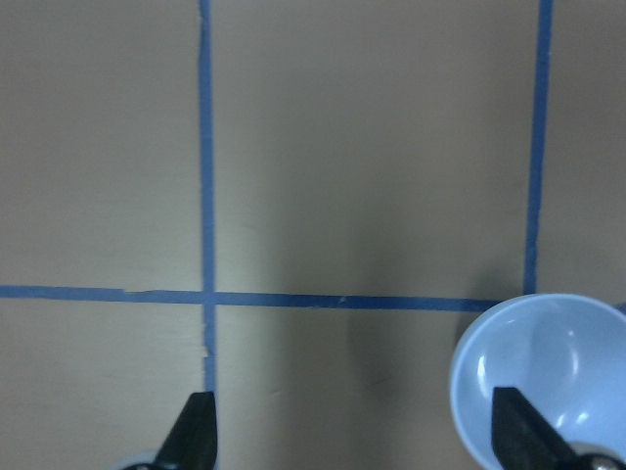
Is the spot at pixel (458, 263) in excess of 20 centimeters from the lens? Yes or no?
Yes.

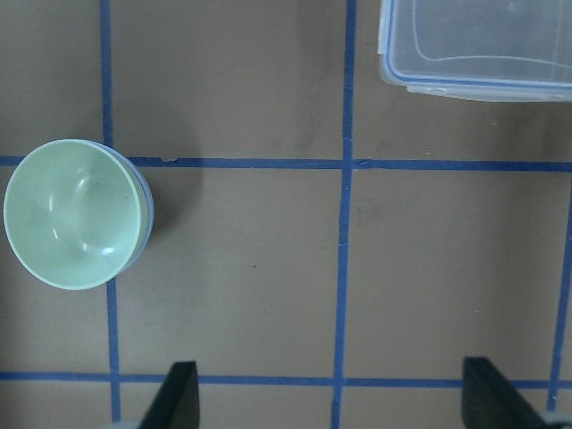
Is the spot at pixel (26, 245) in excess of 26 centimeters from the lens? Yes or no?
Yes.

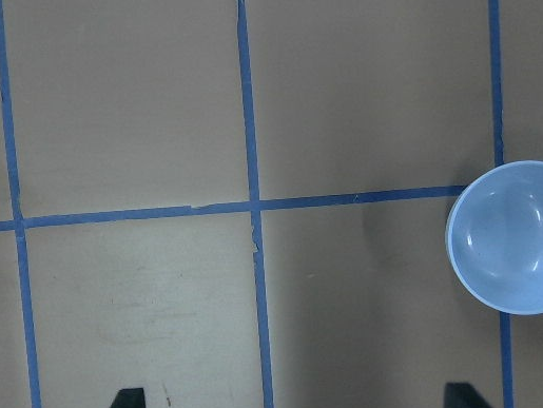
Is the spot at pixel (490, 96) in excess of 97 centimeters from the lens? Yes or no?
No.

